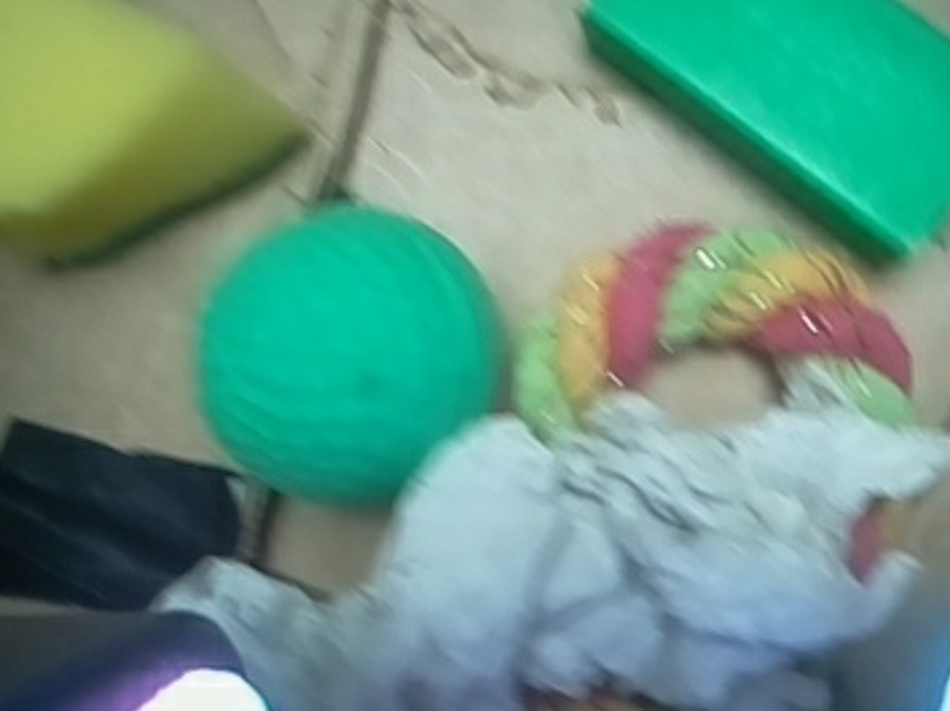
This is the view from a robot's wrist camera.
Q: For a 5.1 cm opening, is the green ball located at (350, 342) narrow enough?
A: Yes.
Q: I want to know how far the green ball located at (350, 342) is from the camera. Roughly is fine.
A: The range from the camera to the green ball located at (350, 342) is 11 cm.
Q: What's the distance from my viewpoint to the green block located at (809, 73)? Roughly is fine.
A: The camera sees the green block located at (809, 73) at a depth of 12 cm.
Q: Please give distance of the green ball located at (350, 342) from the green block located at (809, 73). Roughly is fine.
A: Measured point to point, the green ball located at (350, 342) and the green block located at (809, 73) are 7 cm apart.
